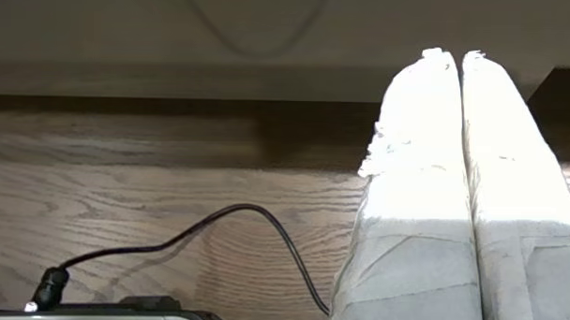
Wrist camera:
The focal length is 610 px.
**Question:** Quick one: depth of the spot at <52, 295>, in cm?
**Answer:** 71.9 cm

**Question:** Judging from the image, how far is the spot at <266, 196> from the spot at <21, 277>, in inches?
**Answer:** 14.2 in

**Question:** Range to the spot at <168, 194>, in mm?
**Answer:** 926 mm

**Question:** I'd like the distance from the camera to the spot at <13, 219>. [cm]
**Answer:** 96.6 cm

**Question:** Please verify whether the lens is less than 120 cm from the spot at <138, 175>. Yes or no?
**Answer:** yes

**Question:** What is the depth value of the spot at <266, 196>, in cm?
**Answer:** 89.6 cm

